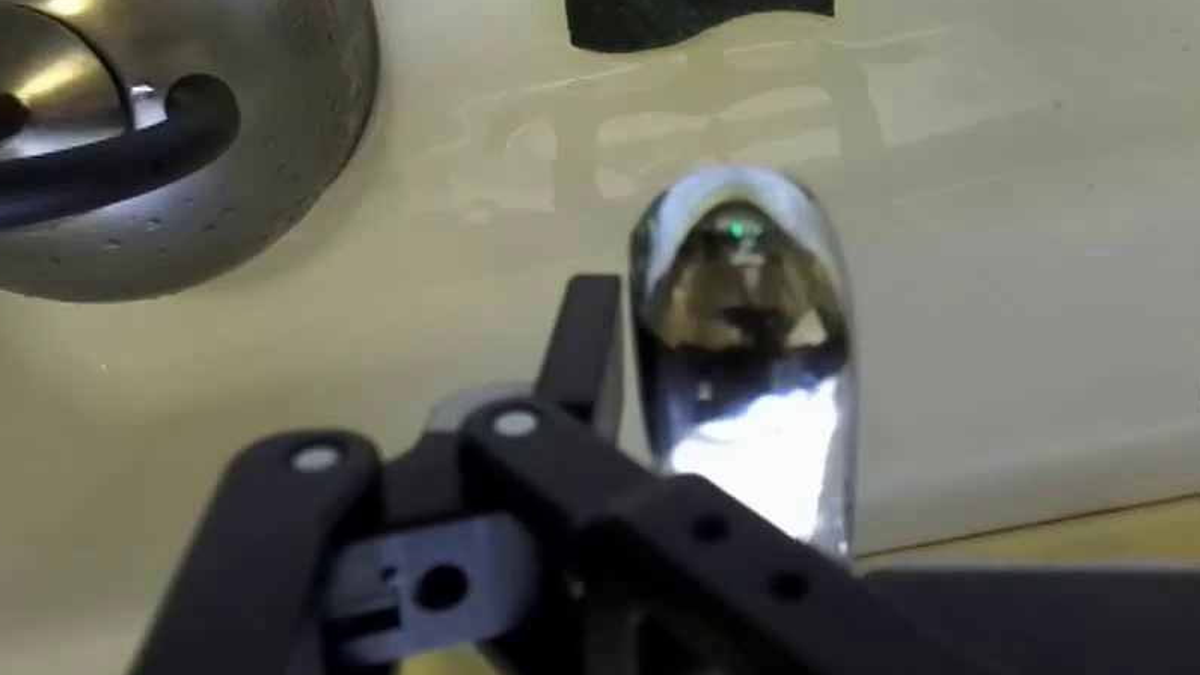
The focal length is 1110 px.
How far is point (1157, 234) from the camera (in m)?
0.510
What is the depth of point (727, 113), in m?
0.512
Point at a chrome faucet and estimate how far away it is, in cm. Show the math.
Location: (742, 303)
Edge pixels: (636, 369), (853, 357)
Size in the image = √((853 - 636)² + (369 - 357)²) = 217 px
Real size ≈ 2.8 cm
Distance from the camera = focal length × real size / size in the image = 1110 × 2.8 / 217 = 14.3 cm
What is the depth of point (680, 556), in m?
0.087
